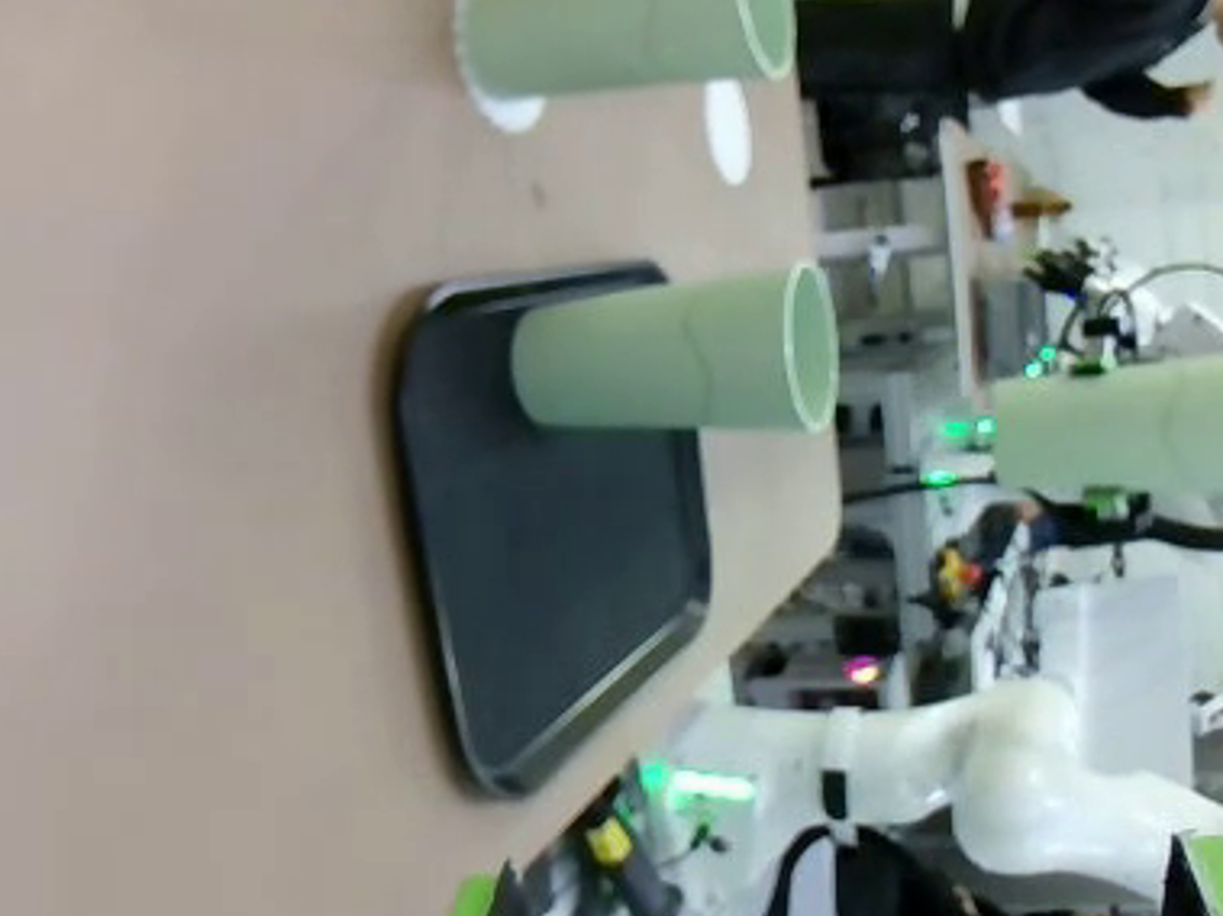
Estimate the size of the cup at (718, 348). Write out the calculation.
Actual size ≈ 17.2 cm
Edge pixels: (514, 348), (834, 348)
Size in the image = 834 - 514 = 320 px
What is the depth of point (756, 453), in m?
1.000
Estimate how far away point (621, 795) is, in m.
0.971
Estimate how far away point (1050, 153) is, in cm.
517.1
